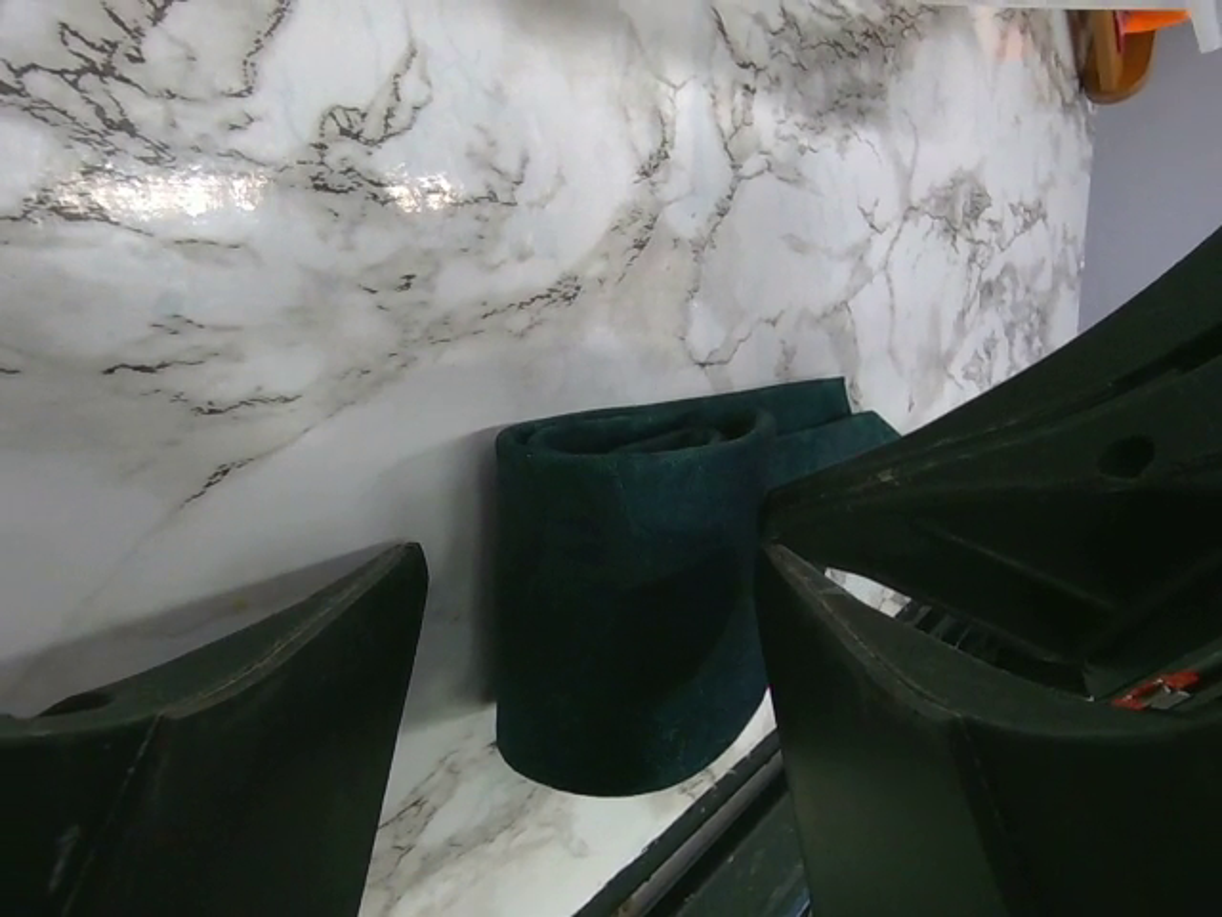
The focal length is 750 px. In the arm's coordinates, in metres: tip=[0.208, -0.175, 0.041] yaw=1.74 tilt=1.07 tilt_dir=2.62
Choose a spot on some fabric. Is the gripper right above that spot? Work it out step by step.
Fabric: pixel (631, 667)
Going straight down, the gripper lands at: (584, 561)
Offset right in the image ≈ 0.006 m
Offset up in the image ≈ -0.023 m
Image right, in the arm's axes = (cos(yaw), sin(yaw)) = (cos(1.74), sin(1.74)) = (-0.168, 0.986)
Image up, in the arm's axes = (-sin(yaw), cos(yaw)) = (-0.986, -0.168)
Move = offset right × image right + offset up × image up = 0.006 × (-0.168, 0.986) + (-0.023) × (-0.986, -0.168) = (0.022, 0.010) m
New position = tip + move = (0.208, -0.175) + (0.022, 0.010) = (0.230, -0.165) m
Length of the move = √(0.022² + 0.010²) = 0.024 m
Lined up (within 0.02 m)? 0.024 ≥ 0.02, so no
